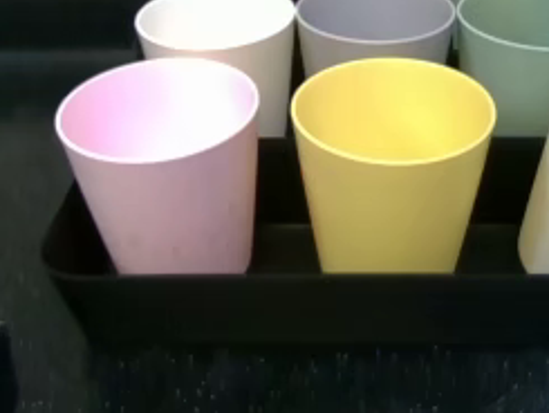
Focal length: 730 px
Need depth of the point at (261, 371) from the camera. Roughly is fine. Reply in plain English.

Around 28 cm.

Need depth of the point at (341, 28) from the camera. Roughly is fine. Reply in plain English.

Around 36 cm.

Need depth of the point at (182, 384) from the camera. Roughly is fine. Reply in plain English.

Around 28 cm.

Need depth of the point at (355, 25) from the camera. Roughly is fine. Reply in plain English.

Around 36 cm.

Need depth of the point at (265, 248) from the camera. Roughly is fine. Reply in plain English.

Around 34 cm.

